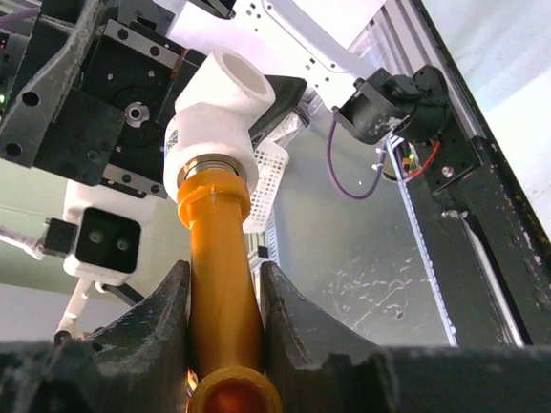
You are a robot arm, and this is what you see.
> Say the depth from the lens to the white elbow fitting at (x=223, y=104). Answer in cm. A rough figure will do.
17 centimetres.
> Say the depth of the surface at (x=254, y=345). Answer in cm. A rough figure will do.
11 centimetres.
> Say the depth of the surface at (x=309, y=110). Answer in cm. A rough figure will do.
93 centimetres.
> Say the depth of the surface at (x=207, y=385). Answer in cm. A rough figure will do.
9 centimetres.
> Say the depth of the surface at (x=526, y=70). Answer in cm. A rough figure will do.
52 centimetres.
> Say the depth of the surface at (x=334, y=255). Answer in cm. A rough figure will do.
73 centimetres.
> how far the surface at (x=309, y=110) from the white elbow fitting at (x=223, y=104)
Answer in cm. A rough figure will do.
79 centimetres.
